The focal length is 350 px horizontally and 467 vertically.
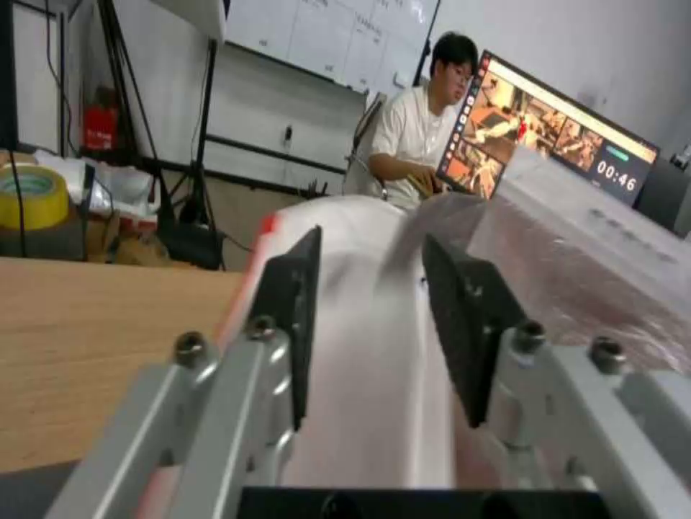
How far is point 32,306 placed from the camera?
443mm

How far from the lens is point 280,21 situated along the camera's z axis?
2326 mm

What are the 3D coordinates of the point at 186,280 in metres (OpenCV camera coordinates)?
(-0.265, 0.023, 0.594)

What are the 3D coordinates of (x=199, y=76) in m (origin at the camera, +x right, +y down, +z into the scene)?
(-0.982, -0.953, 2.390)

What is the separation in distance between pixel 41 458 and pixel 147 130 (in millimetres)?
2330

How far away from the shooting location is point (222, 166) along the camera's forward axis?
2.701 metres

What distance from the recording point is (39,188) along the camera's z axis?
0.707 meters

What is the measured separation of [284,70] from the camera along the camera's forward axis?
8.569 feet

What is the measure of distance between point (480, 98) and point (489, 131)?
0.302ft

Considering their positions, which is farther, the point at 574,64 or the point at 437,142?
the point at 574,64

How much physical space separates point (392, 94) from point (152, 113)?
1818mm

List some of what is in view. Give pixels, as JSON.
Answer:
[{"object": "bag", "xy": [374, 404]}]

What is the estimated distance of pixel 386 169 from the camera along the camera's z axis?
1761mm

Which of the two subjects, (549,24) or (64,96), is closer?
(64,96)

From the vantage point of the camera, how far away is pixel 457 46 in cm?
178.5

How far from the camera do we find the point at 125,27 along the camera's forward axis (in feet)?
6.899

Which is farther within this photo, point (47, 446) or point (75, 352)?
point (75, 352)

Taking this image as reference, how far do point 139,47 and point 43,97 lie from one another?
43.78 inches
